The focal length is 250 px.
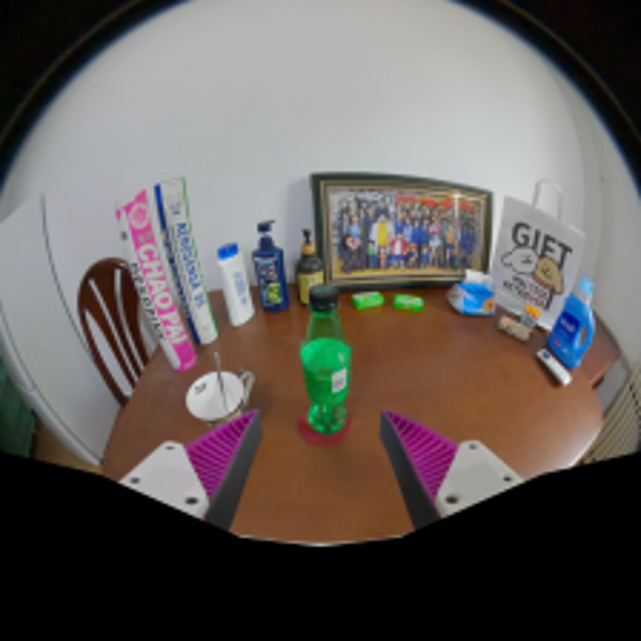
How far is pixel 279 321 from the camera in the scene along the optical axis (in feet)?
2.109

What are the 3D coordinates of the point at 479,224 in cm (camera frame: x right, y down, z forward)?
(53.9, -32.3, 68.1)

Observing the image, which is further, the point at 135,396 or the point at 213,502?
the point at 135,396

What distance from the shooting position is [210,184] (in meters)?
0.615

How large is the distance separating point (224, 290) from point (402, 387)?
1.514 feet

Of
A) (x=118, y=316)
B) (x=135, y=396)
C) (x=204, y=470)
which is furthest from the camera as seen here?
(x=118, y=316)

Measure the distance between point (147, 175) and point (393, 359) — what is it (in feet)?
2.958

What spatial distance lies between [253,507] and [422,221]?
31.74 inches

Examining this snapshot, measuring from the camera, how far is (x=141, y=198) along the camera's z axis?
11.93 inches

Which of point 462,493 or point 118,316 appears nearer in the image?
point 462,493

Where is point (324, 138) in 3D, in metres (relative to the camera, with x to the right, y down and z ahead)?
(0.011, -0.512, 0.573)

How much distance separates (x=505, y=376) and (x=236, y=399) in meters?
0.548

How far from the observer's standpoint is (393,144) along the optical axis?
588mm

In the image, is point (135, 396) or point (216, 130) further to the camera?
point (216, 130)

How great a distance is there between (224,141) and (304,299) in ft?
1.737

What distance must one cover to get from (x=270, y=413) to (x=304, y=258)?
38.9 centimetres

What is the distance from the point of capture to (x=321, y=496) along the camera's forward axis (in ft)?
0.948

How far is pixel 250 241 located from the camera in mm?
735

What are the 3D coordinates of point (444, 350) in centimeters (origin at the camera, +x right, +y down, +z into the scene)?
(28.5, 7.1, 52.4)

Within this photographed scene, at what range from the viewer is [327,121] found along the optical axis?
540 mm

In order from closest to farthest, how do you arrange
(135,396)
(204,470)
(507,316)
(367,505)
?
(204,470), (367,505), (135,396), (507,316)

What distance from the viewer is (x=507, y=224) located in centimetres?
54.8

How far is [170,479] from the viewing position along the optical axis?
0.219 ft
